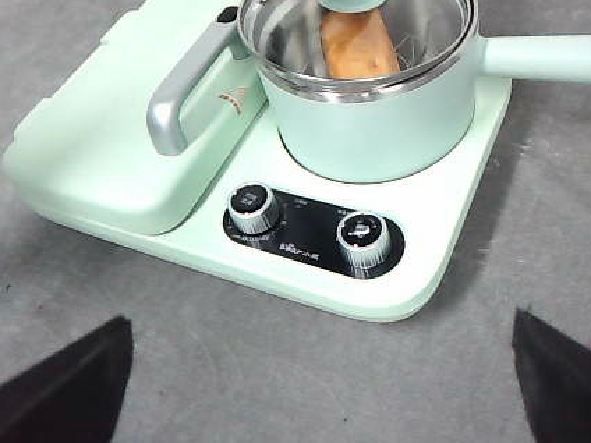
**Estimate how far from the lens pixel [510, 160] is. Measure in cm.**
49.7 centimeters.

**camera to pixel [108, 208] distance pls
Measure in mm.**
454 millimeters.

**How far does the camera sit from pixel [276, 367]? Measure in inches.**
17.3 inches.

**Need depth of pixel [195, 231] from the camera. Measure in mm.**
454 millimeters.

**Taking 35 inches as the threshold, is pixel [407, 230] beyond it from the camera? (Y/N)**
N.

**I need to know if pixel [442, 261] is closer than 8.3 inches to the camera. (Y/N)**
N.

